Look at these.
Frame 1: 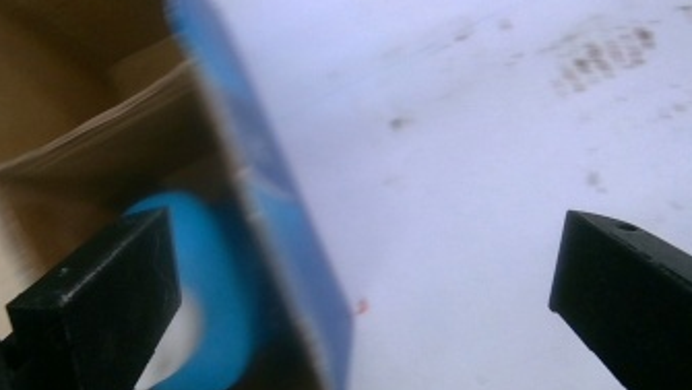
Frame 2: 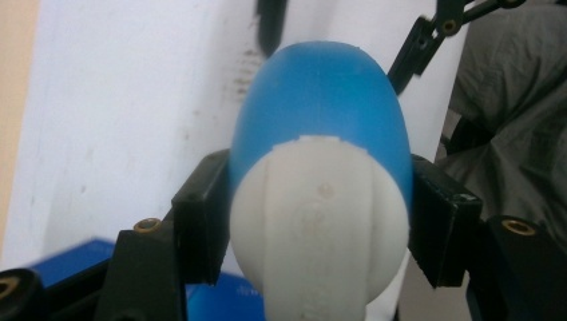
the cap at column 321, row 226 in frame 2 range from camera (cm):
6
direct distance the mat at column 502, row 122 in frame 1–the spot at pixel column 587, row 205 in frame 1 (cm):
8
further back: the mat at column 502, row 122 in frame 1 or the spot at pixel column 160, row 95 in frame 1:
mat at column 502, row 122 in frame 1
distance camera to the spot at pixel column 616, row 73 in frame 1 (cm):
32
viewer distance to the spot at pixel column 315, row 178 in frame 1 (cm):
33
